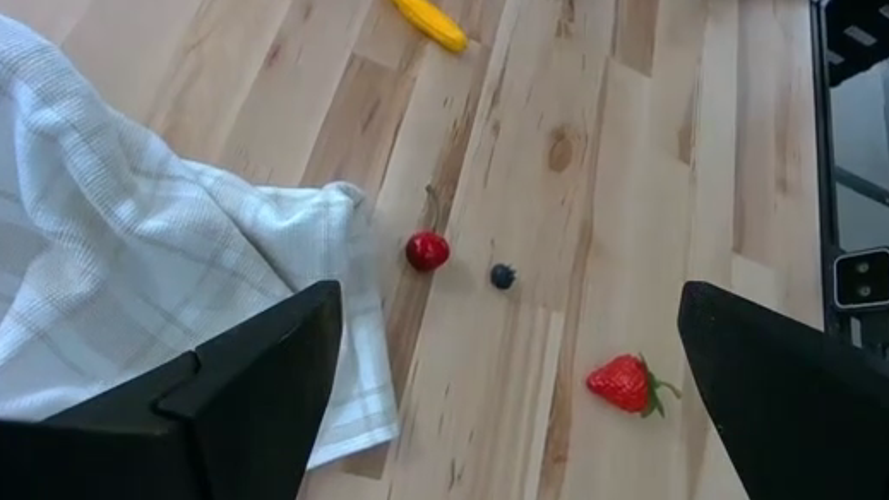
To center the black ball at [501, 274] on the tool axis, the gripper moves 6 mm to the right and 91 mm down.
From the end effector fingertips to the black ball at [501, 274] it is 220 mm.
